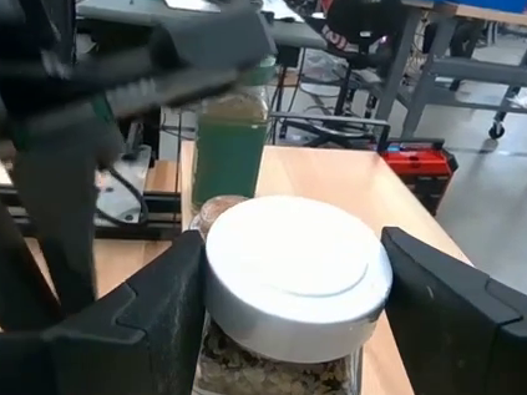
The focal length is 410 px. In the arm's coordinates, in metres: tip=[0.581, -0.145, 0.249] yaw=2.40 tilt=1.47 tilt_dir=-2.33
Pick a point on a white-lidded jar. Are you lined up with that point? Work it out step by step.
White-lidded jar: pixel (295, 280)
Where the gripper would land if lowered straight down: (297, 248)
Error right in the image ≈ -0.005 m
Error up in the image ≈ -0.023 m
Image right, in the arm's axes = (cos(yaw), sin(yaw)) = (cos(2.40), sin(2.40)) = (-0.737, 0.675)
Image up, in the arm's axes = (-sin(yaw), cos(yaw)) = (-0.675, -0.737)
Move = error right * image right + error up * image up = -0.005 * (-0.737, 0.675) + (-0.023) * (-0.675, -0.737) = (0.019, 0.014) m
Goal = tip + move = (0.581, -0.145) + (0.019, 0.014) = (0.600, -0.131) m
Length of the move = sqrt(0.019^2 + 0.014^2) = 0.024 m
Lined up (within 0.02 m)? 0.024 >= 0.02, so no
